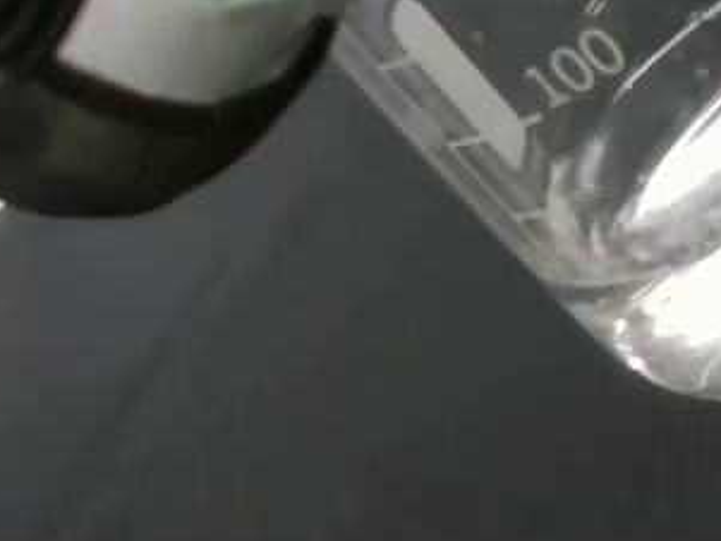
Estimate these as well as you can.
Estimate the distance between the camera and point (x=97, y=264). Answer in cm.
Answer: 48.1
Estimate the distance between the camera and point (x=547, y=412). Answer in cm.
Answer: 24.6
Estimate the distance between the camera and point (x=382, y=288). Answer in cm.
Answer: 32.5
Estimate the distance between the camera and point (x=295, y=441). Answer in cm.
Answer: 29.7
Estimate the distance between the camera and point (x=348, y=111). Answer in cm.
Answer: 43.6
Estimate the distance between the camera and point (x=406, y=410). Answer in cm.
Answer: 27.8
